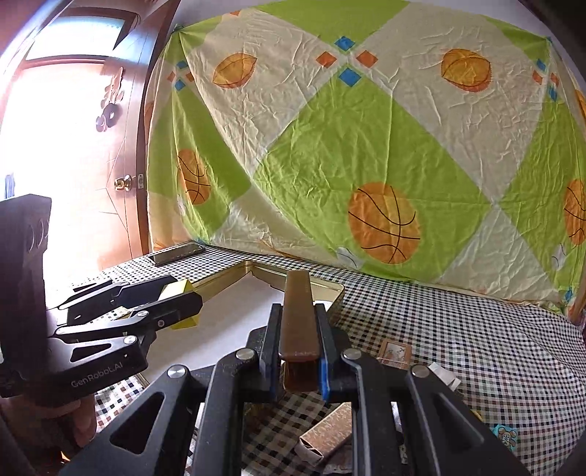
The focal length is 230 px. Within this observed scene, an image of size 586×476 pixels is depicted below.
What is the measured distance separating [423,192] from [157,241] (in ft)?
2.62

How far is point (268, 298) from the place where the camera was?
0.38 metres

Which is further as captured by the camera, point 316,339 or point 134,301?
point 134,301

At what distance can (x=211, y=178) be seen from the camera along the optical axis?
21.81 inches

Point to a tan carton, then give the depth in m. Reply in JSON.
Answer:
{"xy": [326, 433], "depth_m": 0.123}

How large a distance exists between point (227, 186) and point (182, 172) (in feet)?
0.55

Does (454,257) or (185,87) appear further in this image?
(185,87)

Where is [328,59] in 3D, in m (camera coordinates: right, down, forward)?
(0.072, -0.419, 0.352)

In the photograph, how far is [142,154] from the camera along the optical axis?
615 mm

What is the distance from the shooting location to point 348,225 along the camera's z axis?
0.45 metres

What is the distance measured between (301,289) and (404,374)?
0.07 m

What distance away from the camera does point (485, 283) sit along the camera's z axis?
1.173 ft

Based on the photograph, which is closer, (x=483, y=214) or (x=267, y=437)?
(x=267, y=437)

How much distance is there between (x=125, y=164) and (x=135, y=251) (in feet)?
1.18

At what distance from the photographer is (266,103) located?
17.02 inches

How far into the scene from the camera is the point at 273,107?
1.408 feet

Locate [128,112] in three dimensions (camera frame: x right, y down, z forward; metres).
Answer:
(-0.670, -0.560, 0.576)

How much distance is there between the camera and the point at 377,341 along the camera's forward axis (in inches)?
11.23

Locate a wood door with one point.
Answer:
(73, 146)
